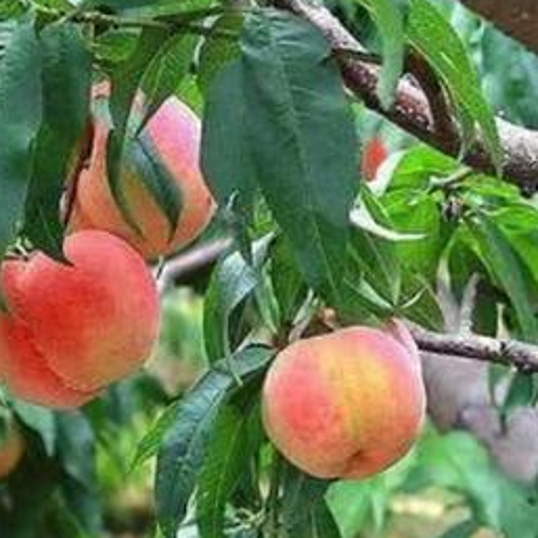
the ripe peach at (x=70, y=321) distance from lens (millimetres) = 1184
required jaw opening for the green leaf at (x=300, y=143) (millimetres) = 41
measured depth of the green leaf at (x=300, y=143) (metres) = 1.073
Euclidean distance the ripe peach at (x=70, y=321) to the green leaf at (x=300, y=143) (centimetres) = 15.6
